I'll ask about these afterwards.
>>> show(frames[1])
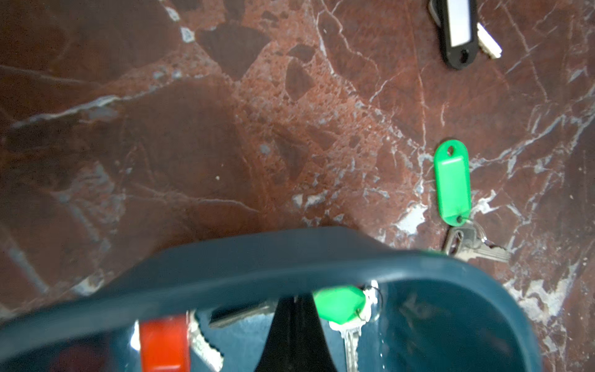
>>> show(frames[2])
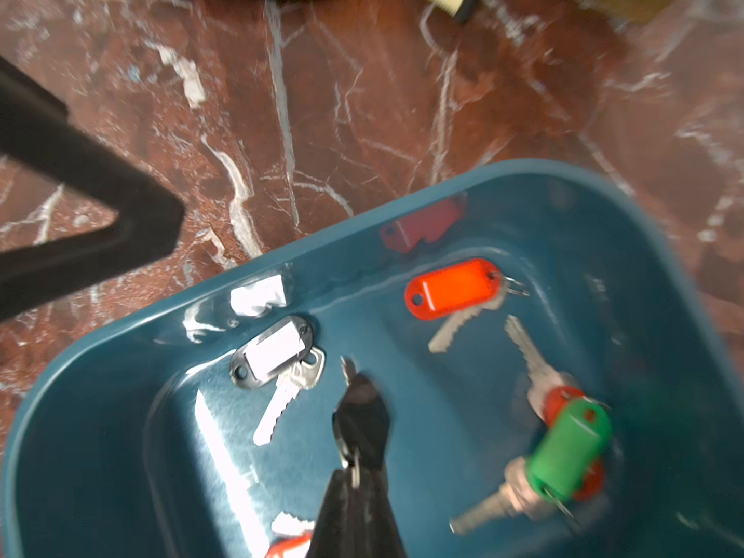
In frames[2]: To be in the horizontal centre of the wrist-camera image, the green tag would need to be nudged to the left.
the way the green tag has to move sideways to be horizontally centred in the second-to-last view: left.
